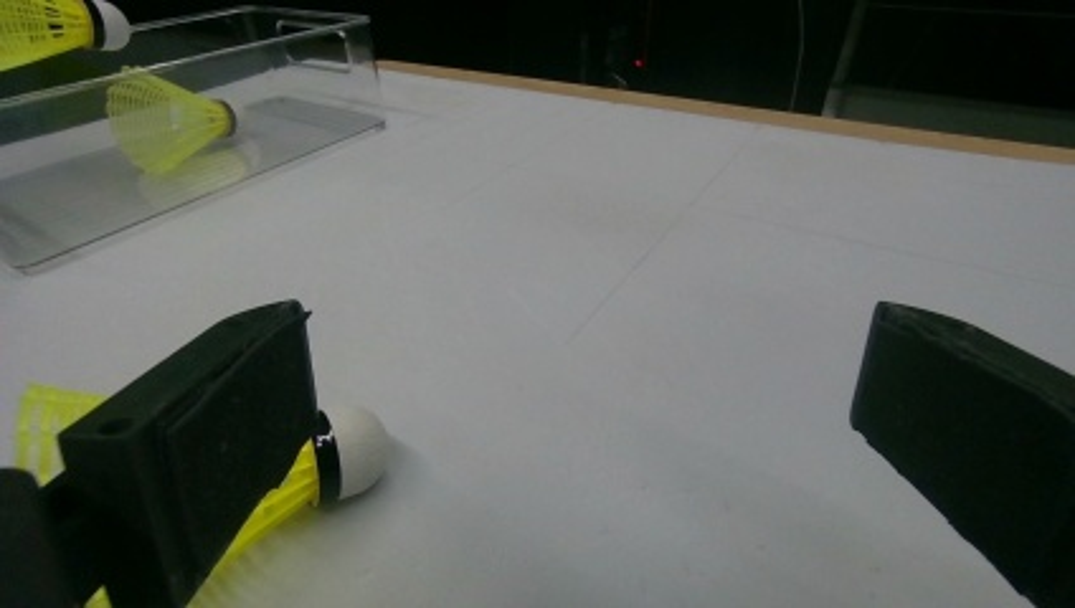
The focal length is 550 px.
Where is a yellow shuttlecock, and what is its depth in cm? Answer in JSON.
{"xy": [166, 120], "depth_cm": 29.4}
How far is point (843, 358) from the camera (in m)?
0.204
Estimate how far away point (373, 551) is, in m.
0.149
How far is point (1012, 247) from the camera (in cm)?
26.1
